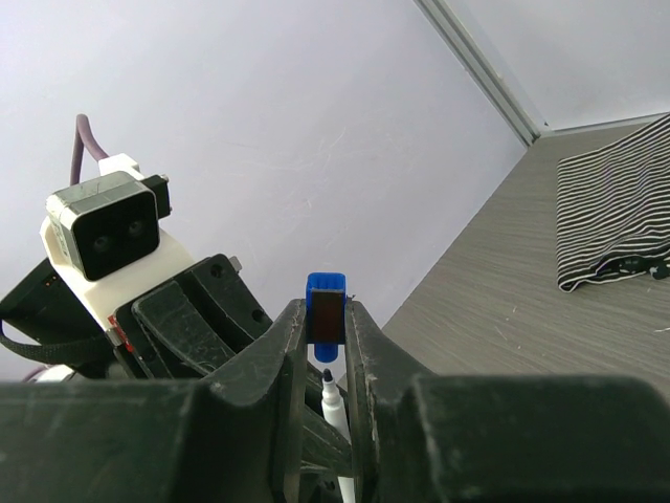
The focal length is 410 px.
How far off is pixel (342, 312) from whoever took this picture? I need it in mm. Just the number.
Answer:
139
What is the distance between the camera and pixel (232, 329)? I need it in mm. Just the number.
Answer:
205
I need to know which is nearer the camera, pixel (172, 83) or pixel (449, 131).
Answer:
pixel (172, 83)
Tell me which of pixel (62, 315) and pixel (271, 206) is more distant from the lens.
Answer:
pixel (271, 206)
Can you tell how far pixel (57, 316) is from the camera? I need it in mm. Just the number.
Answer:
237
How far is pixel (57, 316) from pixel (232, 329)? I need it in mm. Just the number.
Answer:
115
